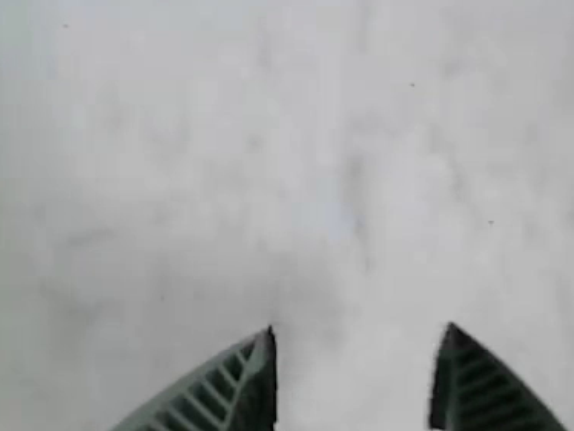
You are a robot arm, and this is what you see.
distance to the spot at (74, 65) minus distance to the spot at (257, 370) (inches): 1.5
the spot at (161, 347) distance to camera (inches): 5.9
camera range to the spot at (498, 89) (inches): 5.7
